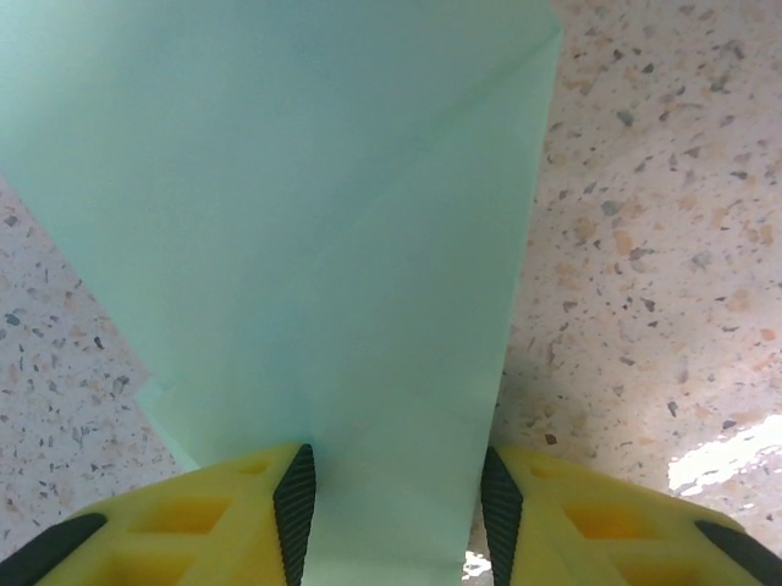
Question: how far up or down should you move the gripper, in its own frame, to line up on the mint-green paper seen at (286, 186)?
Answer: Move 4.7 centimetres up.

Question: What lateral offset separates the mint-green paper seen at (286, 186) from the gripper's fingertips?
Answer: Should be 2.4 centimetres to the left.

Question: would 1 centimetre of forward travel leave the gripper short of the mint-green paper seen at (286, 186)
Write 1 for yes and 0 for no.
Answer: 1

